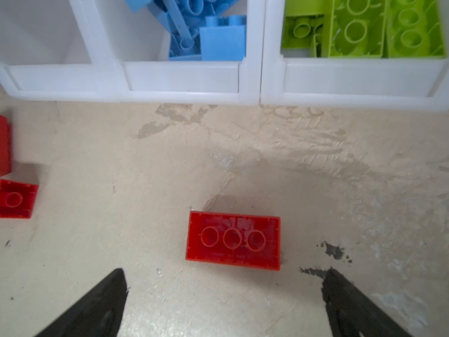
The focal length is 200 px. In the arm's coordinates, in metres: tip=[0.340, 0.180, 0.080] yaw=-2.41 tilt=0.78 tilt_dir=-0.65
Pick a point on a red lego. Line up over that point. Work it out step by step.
Red lego: pixel (231, 239)
Spot straight below the gripper: (238, 268)
Gap right in the image ≈ -0.002 m
Gap up in the image ≈ 0.020 m
Image right, in the arm's axes = (cos(yaw), sin(yaw)) = (cos(-2.41), sin(-2.41)) = (-0.744, -0.668)
Image up, in the arm's axes = (-sin(yaw), cos(yaw)) = (0.668, -0.744)
Move = gap right × image right + gap up × image up = -0.002 × (-0.744, -0.668) + 0.020 × (0.668, -0.744) = (0.015, -0.014) m
Target = tip + move = (0.340, 0.180) + (0.015, -0.014) = (0.355, 0.166) m
Distance to move = √(0.015² + (-0.014)²) = 0.021 m
Lined up already (within 0.02 m)? 0.021 ≥ 0.02, so no
